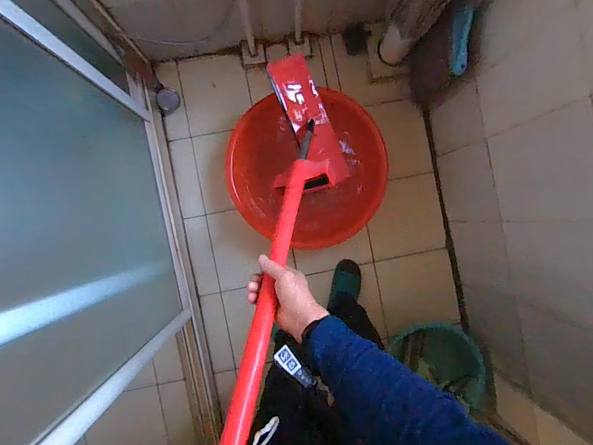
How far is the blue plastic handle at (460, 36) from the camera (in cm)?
83.9
